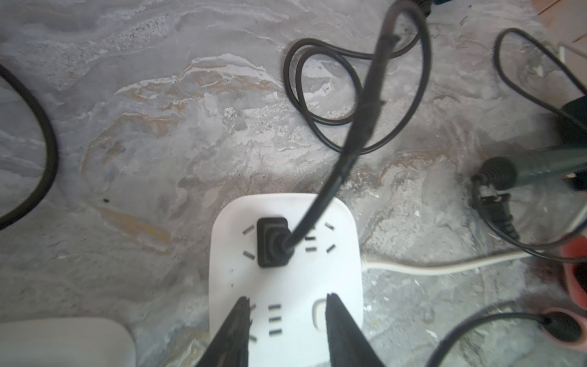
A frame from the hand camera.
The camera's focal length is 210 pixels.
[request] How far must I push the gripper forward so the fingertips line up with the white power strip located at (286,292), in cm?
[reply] About 2.0 cm
